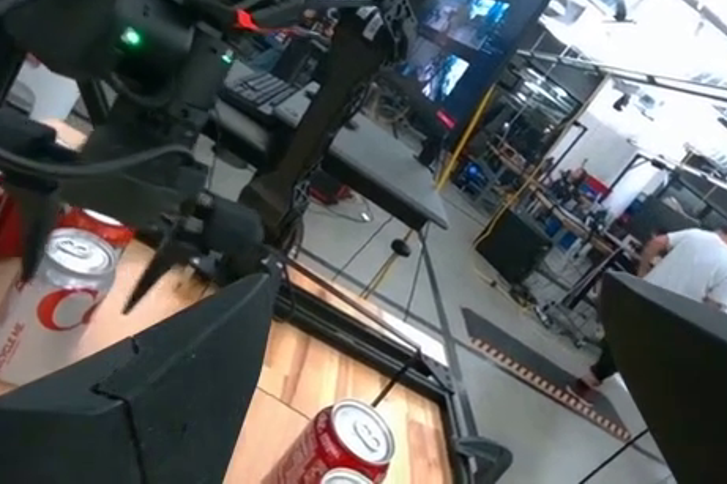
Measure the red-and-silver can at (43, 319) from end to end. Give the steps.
Real size ≈ 13.2 cm
Opposite edges: (8, 382), (92, 236)
Apparent size = √((92 − 8)² + (382 − 236)²) = 168 px
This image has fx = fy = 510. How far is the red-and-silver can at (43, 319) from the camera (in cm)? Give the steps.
Depth = focal length × real size / apparent size = 510 × 13.2 / 168 = 40.1 cm
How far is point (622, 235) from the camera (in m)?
4.717
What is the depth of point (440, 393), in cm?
77.9
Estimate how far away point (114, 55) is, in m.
0.258
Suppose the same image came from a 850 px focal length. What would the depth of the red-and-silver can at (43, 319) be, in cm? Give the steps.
Depth = focal length × real size / apparent size = 850 × 13.2 / 168 = 66.8 cm
